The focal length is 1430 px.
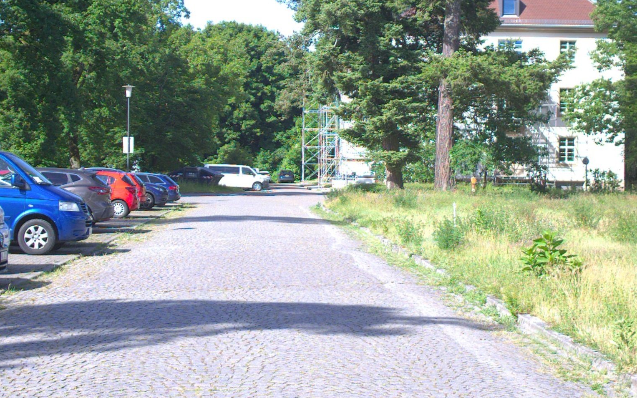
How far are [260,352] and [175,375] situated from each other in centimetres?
139

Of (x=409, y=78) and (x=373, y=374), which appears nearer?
(x=373, y=374)

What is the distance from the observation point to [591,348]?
12.5 m

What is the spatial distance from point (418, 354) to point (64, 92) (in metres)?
64.7

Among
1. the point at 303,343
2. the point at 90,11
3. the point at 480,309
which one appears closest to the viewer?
the point at 303,343

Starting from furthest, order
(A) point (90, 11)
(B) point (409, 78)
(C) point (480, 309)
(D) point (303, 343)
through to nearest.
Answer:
1. (A) point (90, 11)
2. (B) point (409, 78)
3. (C) point (480, 309)
4. (D) point (303, 343)

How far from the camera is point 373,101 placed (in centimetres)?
6772

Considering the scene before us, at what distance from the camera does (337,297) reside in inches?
679

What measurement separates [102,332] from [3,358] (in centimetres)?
179

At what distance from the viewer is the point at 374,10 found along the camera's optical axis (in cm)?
6553

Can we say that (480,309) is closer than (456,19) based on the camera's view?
Yes

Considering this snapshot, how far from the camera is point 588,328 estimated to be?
13.3m

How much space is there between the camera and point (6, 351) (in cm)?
1193

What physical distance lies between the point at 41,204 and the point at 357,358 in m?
15.7

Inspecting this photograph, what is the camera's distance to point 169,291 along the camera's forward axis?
1773cm

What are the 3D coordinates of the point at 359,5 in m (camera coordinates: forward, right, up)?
(64.75, 1.84, 8.70)

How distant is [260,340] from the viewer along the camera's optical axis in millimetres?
12414

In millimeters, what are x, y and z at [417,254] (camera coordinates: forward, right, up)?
(26914, 1856, -1033)

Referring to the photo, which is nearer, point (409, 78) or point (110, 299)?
point (110, 299)

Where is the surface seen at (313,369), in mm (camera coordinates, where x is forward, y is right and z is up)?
(10708, -42, -1265)

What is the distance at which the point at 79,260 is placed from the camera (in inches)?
966

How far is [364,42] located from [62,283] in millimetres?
51696

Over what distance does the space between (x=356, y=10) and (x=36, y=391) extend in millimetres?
56332
